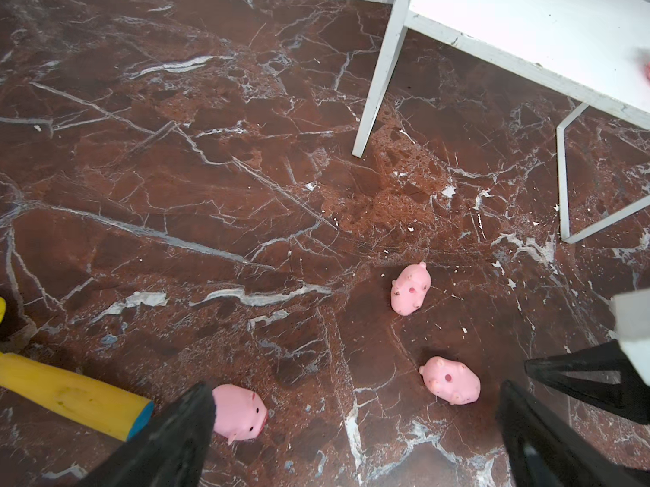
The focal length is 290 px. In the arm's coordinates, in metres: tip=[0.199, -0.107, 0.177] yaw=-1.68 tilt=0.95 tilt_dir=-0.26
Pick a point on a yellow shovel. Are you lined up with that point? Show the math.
Yellow shovel: at (55, 391)
Where the gripper would land if it went straight down: (311, 394)
Gap right in the image ≈ -0.174 m
Gap up in the image ≈ 0.005 m
Image right, in the arm's axes = (cos(yaw), sin(yaw)) = (cos(-1.68), sin(-1.68)) = (-0.109, -0.994)
Image up, in the arm's axes = (-sin(yaw), cos(yaw)) = (0.994, -0.109)
Move = gap right * image right + gap up * image up = -0.174 * (-0.109, -0.994) + 0.005 * (0.994, -0.109) = (0.024, 0.172) m
Target = tip + move = (0.199, -0.107) + (0.024, 0.172) = (0.223, 0.065) m
Distance to move = sqrt(0.024^2 + 0.172^2) = 0.174 m
Lined up (within 0.02 m)? 0.174 >= 0.02, so no
